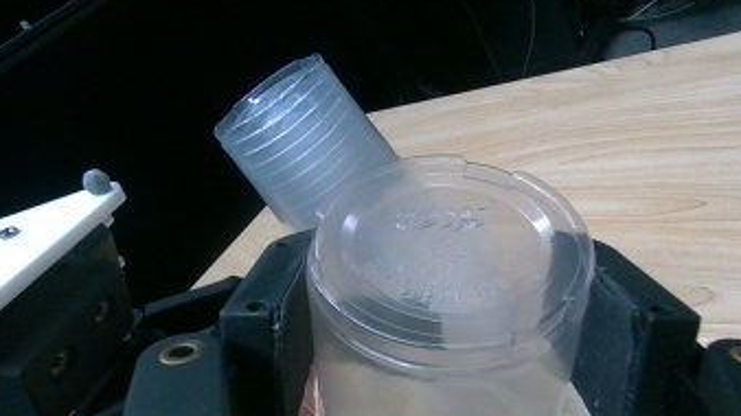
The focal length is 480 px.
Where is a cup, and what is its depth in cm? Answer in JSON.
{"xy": [297, 132], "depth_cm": 16.3}
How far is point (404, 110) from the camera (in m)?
0.615
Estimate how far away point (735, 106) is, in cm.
30.4
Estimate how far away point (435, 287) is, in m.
0.080
